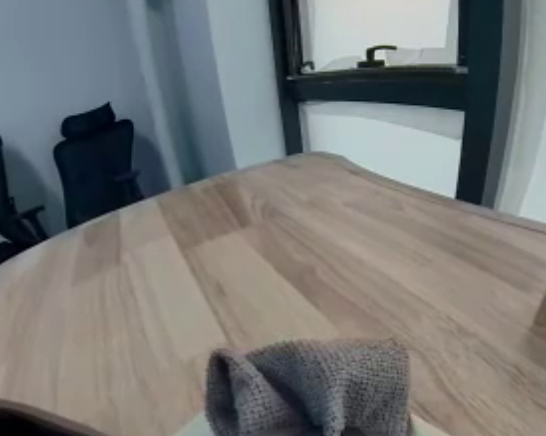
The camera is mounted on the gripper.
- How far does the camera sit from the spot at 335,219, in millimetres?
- 393 mm
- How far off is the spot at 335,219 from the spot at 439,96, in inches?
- 20.4 in
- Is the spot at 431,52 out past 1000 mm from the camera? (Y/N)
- N
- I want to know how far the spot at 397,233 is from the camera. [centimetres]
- 33.3 cm
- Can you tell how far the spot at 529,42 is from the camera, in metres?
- 0.474 m
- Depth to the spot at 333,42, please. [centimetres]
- 106.2 cm
